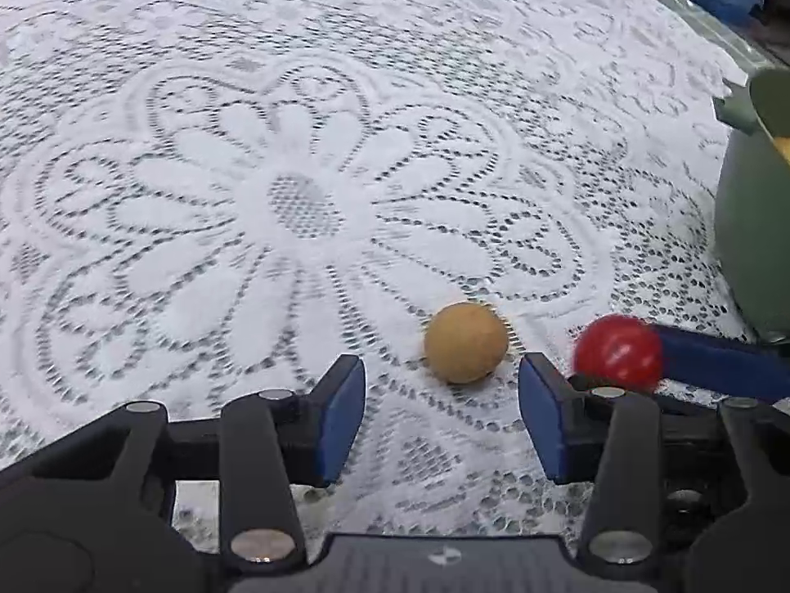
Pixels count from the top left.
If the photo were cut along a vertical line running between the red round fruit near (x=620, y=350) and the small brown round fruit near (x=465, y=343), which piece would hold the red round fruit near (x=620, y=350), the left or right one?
right

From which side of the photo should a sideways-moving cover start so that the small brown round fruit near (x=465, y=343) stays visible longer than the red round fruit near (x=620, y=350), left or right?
right

